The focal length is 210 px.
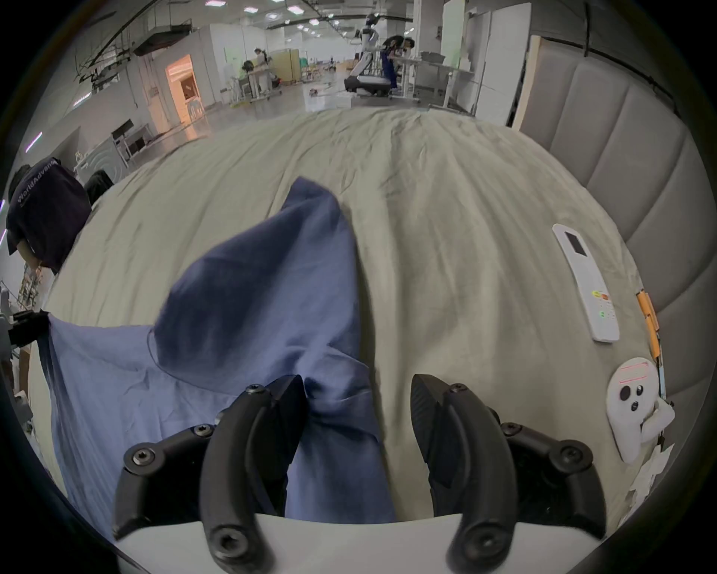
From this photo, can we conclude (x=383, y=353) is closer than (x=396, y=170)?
Yes

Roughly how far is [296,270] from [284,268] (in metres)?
0.01

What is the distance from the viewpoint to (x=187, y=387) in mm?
115

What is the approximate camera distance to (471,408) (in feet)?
0.21

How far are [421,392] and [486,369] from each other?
0.05 metres

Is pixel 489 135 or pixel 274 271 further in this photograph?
pixel 489 135

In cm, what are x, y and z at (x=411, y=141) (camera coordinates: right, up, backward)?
(7.4, 20.3, -24.5)

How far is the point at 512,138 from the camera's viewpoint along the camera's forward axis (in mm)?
309

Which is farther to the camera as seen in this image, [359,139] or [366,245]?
[359,139]

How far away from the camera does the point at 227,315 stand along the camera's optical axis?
0.455 feet

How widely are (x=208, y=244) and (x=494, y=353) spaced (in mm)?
236

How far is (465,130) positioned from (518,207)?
0.24 metres

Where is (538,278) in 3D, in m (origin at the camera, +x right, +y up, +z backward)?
(0.151, 0.008, -0.136)

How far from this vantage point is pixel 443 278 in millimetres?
136

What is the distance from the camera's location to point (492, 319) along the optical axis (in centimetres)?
12.1

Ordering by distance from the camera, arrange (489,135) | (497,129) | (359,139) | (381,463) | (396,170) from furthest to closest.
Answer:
(497,129) → (489,135) → (359,139) → (396,170) → (381,463)

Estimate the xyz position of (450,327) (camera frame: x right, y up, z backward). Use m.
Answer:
(0.055, -0.025, -0.119)

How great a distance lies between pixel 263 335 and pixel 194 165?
1.121 ft

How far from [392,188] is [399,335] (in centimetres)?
13.8

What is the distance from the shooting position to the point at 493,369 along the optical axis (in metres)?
0.11

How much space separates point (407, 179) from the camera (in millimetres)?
193

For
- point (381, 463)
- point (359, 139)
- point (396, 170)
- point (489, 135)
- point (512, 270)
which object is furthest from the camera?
point (489, 135)

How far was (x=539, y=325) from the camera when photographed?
4.61 inches
